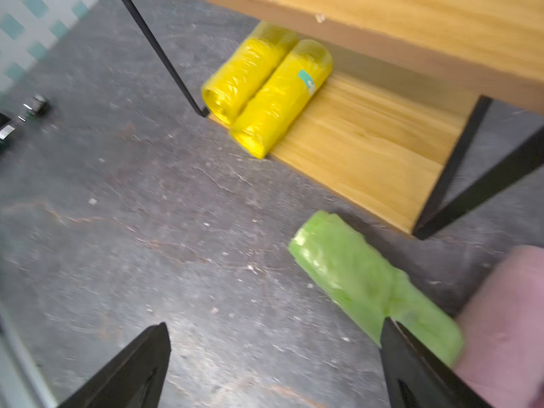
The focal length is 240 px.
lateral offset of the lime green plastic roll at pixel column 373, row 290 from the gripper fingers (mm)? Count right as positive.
79
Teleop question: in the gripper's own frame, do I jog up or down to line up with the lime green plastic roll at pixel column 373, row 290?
down
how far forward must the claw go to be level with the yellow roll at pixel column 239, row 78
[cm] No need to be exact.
24
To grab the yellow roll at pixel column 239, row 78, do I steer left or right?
left
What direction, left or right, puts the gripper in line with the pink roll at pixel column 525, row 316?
right
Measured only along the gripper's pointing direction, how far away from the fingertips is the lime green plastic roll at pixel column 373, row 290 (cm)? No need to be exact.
8
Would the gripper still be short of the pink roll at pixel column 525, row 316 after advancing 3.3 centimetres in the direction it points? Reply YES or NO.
YES
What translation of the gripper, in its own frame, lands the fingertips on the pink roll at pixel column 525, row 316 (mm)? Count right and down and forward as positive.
[181, 54, 60]
